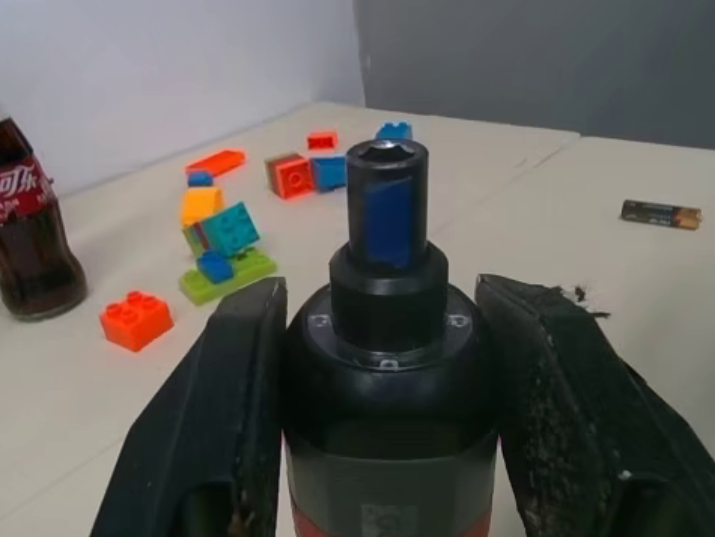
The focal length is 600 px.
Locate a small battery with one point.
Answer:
[663,214]

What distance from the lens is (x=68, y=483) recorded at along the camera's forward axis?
0.277 meters

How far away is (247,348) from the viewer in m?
0.074

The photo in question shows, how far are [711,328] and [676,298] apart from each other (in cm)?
3.2

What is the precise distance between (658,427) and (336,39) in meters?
0.897

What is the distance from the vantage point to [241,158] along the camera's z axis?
2.232 ft

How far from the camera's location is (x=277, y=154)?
0.698m

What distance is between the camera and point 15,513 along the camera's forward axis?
0.265 m

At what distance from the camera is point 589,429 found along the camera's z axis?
0.063m

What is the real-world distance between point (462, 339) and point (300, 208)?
46.5 cm

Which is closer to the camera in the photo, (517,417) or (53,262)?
(517,417)

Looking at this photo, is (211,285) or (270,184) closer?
(211,285)

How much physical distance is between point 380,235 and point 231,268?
352mm

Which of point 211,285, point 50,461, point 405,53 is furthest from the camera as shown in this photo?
point 405,53

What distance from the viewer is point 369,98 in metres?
0.935

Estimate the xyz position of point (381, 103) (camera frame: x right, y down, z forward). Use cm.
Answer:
(3.7, -25.9, 92.1)

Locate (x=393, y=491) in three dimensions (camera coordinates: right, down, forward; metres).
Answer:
(0.005, 0.030, 0.082)

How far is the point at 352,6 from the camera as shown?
884mm
